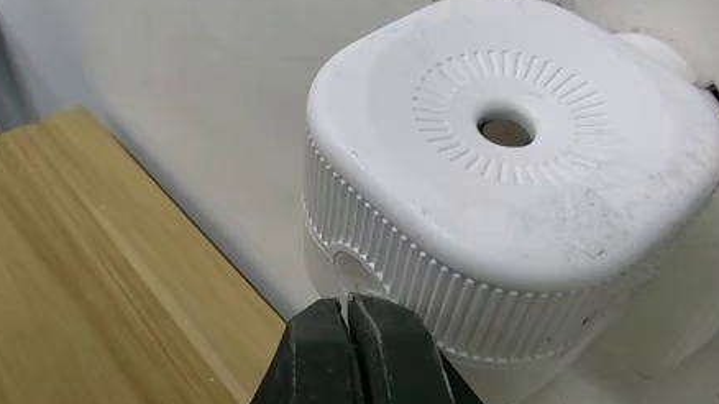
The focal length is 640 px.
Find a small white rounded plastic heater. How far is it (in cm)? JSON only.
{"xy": [509, 161], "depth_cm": 8.9}
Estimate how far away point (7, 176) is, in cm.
49.2
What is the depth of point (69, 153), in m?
0.51
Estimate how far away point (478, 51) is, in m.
0.10
